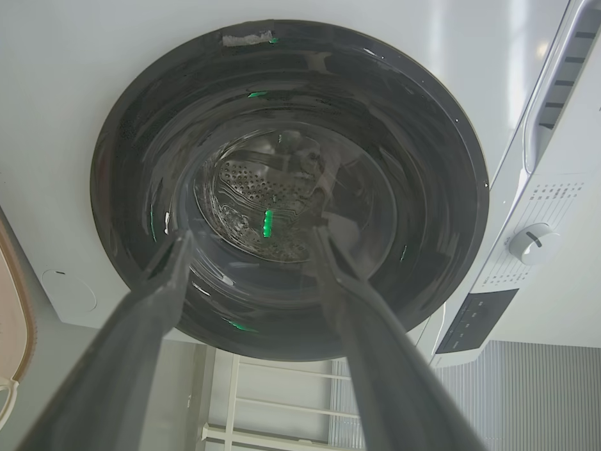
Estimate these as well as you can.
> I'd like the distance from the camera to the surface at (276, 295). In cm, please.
Roughly 53.6cm
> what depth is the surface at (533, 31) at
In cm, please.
Roughly 32.2cm
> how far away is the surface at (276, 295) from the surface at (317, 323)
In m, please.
Roughly 0.080m
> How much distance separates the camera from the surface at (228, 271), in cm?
Roughly 53.0cm
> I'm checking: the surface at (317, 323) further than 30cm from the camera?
Yes
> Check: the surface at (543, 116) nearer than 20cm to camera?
No
